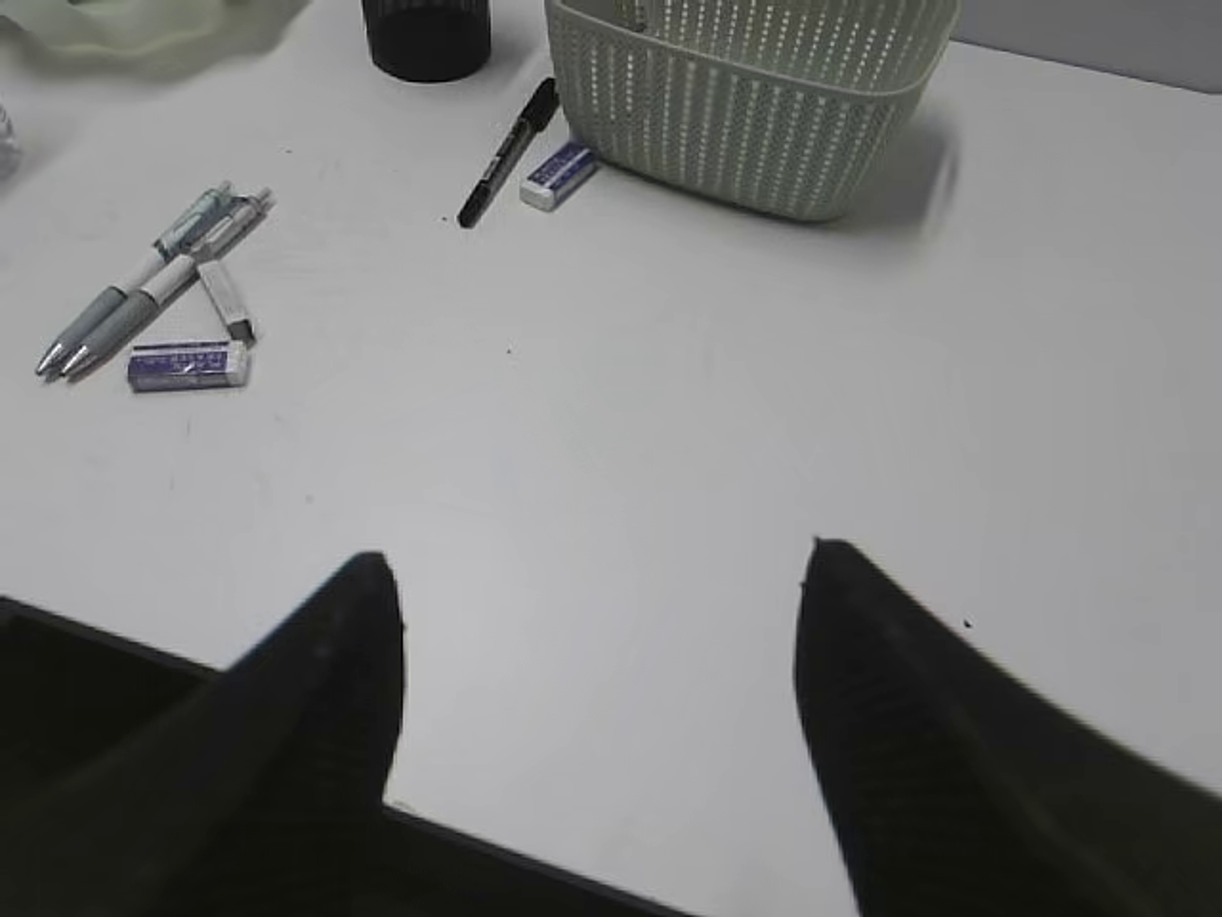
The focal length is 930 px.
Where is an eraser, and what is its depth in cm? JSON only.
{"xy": [545, 190], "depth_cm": 51.0}
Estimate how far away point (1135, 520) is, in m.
0.406
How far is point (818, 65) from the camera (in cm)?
57.7
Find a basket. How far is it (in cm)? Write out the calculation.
Position in the image: (766, 106)
Opposite edges: (566, 110), (911, 110)
Apparent span = 911 − 566 = 345 px
Physical span ≈ 18.5 cm
Depth = focal length × physical span / apparent span = 930 × 18.5 / 345 = 49.9 cm
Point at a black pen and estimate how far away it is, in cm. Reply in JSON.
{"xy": [531, 123], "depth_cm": 55.6}
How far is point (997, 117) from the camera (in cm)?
58.6
